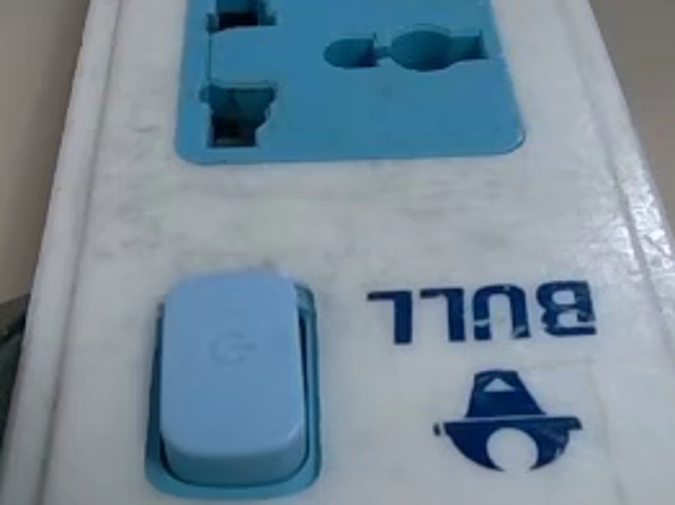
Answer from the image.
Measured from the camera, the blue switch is 0.074 meters away.
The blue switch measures 0.011 meters across.
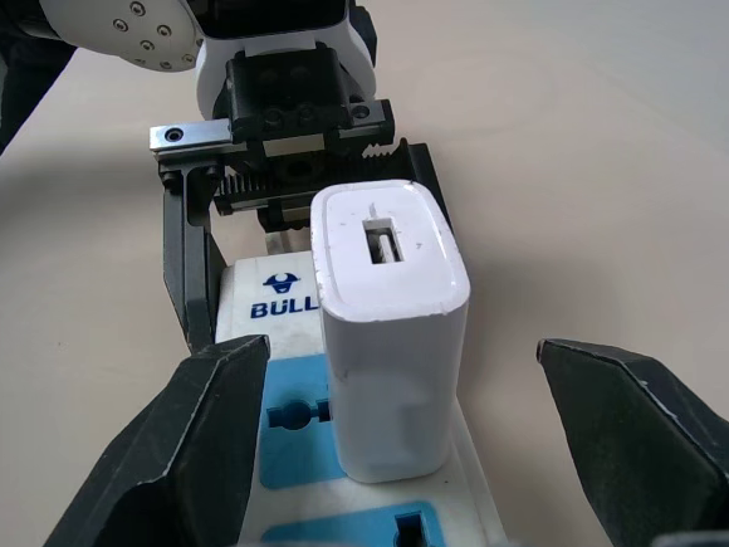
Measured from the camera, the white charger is 0.083 meters away.
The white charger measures 0.024 meters across.
